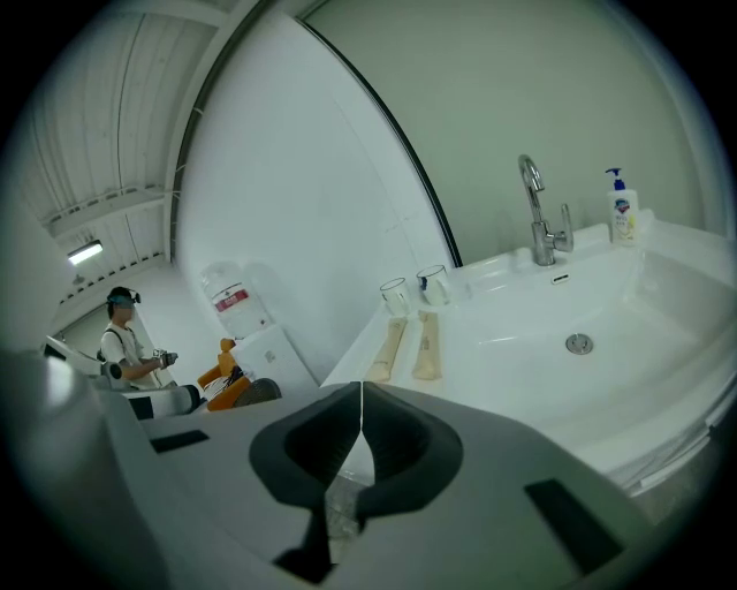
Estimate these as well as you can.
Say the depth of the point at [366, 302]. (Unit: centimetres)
Estimated at 67.9cm.
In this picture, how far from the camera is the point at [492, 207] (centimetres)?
About 47.4cm.
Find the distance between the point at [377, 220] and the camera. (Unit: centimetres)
Around 53.0cm.
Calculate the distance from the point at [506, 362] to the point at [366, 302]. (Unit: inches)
Around 19.5in, point to point.
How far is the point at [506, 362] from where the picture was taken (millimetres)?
308mm or so.
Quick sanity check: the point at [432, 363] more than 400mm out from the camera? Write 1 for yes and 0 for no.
0
